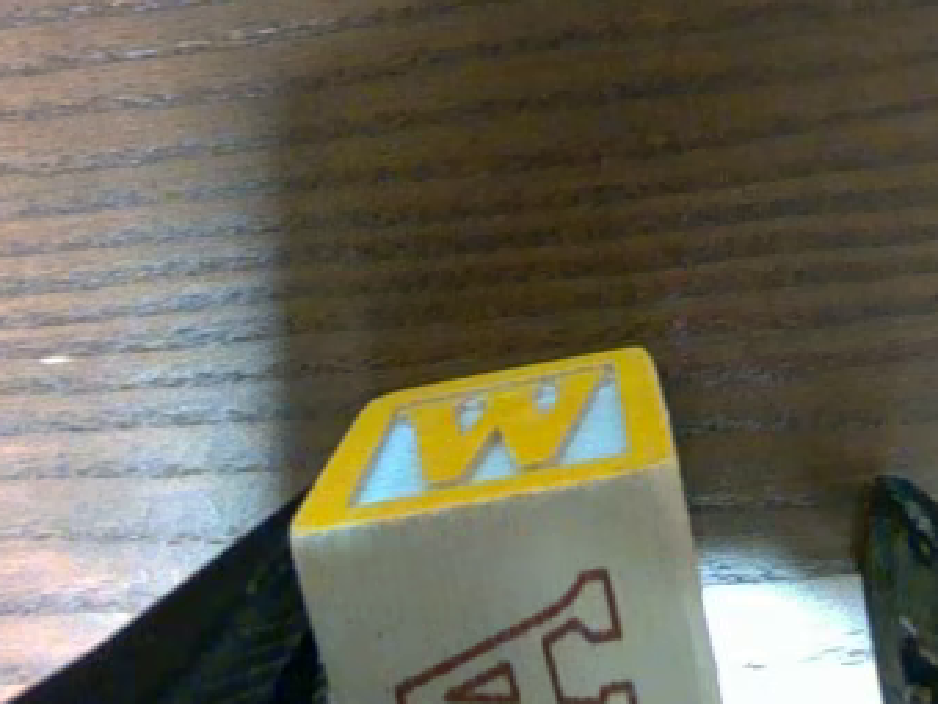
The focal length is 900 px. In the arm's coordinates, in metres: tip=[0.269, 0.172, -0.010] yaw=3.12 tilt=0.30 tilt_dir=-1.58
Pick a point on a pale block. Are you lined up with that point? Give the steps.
Pale block: at (492, 528)
Going straight down, the gripper lands at: (588, 561)
Gap right in the picture ≈ -0.006 m
Gap up in the picture ≈ 0.017 m
Picture right, in the arm's axes = (cos(yaw), sin(yaw)) = (cos(3.12), sin(3.12)) = (-1.000, 0.022)
Picture up, in the arm's axes = (-sin(yaw), cos(yaw)) = (-0.022, -1.000)
Move = gap right × picture right + gap up × picture up = -0.006 × (-1.000, 0.022) + 0.017 × (-0.022, -1.000) = (0.006, -0.017) m
Target = tip + move = (0.269, 0.172) + (0.006, -0.017) = (0.275, 0.155) m
Length of the move = √(0.006² + (-0.017)²) = 0.018 m
Lined up (within 0.02 m)? 0.018 < 0.02, so yes
